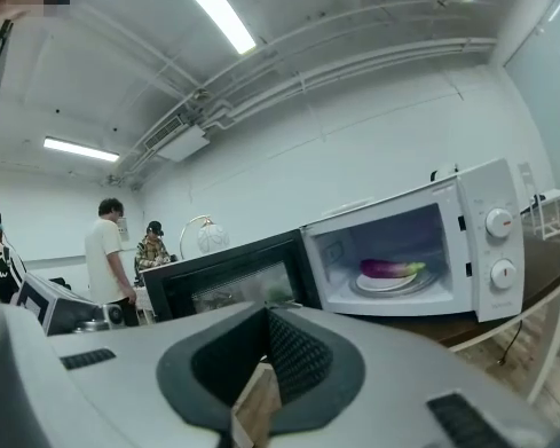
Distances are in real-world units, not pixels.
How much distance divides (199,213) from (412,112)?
3.90 metres

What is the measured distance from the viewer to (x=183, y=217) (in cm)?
327.0

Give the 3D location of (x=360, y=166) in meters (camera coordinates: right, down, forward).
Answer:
(1.092, -0.760, 2.170)

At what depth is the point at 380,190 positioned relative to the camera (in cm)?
211.0

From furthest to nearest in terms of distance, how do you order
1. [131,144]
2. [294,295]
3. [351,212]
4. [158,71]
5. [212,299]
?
[131,144]
[158,71]
[294,295]
[351,212]
[212,299]

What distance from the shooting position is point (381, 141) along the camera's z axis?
204.2 centimetres

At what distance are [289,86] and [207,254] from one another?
2464 mm

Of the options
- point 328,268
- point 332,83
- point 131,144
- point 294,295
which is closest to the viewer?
point 294,295

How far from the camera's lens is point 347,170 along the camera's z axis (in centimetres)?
222.8

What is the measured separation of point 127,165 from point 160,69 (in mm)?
2379

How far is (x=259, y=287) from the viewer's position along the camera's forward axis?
1.150 feet

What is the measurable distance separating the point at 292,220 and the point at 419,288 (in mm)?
2241

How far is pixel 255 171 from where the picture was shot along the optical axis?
266.2cm

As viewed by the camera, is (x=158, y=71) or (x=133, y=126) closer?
(x=158, y=71)

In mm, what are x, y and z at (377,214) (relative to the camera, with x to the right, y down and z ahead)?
(182, -16, 303)

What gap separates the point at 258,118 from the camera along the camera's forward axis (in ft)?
8.44

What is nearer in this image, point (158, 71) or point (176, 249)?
point (158, 71)

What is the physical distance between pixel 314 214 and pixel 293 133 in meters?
1.27

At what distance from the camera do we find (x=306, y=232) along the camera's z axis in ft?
1.39

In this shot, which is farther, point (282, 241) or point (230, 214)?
point (230, 214)

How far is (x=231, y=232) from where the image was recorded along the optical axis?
290.3cm

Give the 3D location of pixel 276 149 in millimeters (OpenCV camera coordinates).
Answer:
(-43, -1151, 2530)

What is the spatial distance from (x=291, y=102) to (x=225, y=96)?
41.30 inches
